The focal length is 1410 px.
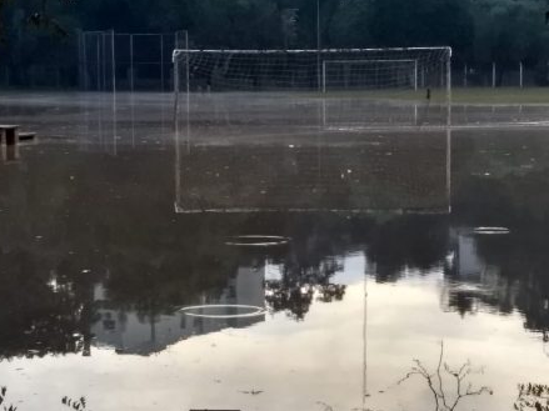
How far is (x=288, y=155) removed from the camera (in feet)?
85.6

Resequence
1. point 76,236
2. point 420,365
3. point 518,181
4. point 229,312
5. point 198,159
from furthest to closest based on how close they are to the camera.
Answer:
point 198,159, point 518,181, point 76,236, point 229,312, point 420,365

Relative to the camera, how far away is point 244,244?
13.4 meters

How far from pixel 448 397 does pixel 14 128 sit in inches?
853

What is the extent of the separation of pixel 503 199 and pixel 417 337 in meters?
9.01

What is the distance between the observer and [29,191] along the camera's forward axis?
18642mm

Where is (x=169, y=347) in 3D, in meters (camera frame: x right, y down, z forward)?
(-0.65, 0.88, 8.69)

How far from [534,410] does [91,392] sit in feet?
7.55

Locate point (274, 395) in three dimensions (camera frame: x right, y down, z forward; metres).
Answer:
(0.00, 0.99, 7.37)

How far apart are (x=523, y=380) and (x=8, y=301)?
4.28 metres

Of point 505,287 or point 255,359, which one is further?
point 505,287

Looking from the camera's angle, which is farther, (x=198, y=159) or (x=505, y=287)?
(x=198, y=159)

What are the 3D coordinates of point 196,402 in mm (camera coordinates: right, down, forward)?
(-396, 1009, 7212)

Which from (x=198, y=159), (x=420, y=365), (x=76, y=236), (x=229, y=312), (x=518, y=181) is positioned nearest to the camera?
(x=420, y=365)

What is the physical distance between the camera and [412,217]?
15636 millimetres

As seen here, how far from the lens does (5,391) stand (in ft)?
24.5

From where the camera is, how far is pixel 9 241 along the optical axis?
13.6 m

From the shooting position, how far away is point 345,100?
216 feet

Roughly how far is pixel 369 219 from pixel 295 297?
5148 mm

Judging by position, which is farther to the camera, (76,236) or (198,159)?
(198,159)

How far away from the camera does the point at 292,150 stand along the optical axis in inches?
1094

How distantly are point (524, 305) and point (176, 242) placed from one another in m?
4.32

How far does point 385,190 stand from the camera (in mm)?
18982
